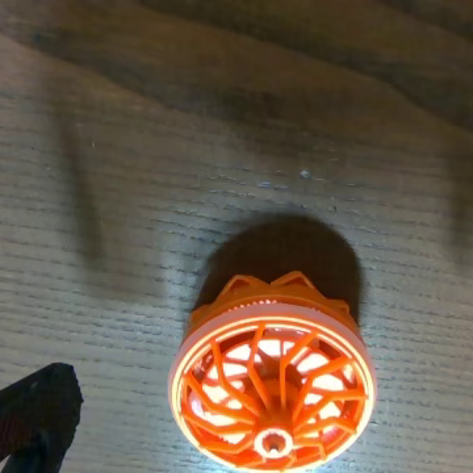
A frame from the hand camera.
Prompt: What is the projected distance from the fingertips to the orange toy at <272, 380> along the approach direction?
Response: It's 0.7 centimetres.

